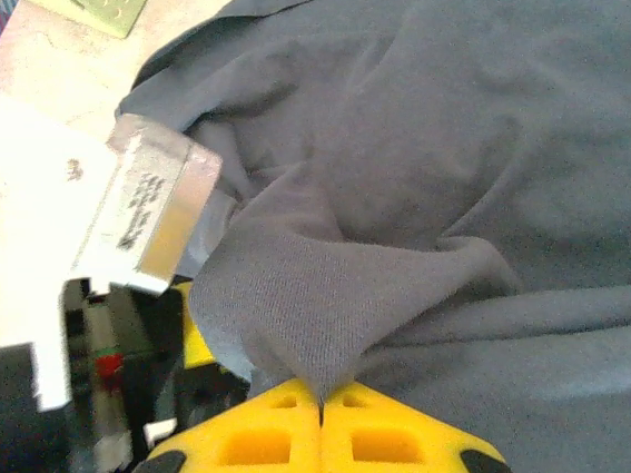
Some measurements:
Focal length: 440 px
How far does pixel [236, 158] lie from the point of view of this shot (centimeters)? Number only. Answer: 31.4
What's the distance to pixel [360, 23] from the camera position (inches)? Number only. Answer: 12.3
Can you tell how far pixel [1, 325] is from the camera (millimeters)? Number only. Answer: 383
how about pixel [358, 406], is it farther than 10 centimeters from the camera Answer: No
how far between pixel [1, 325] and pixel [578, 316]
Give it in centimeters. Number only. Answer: 44.0
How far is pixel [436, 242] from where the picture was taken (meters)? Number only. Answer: 0.253
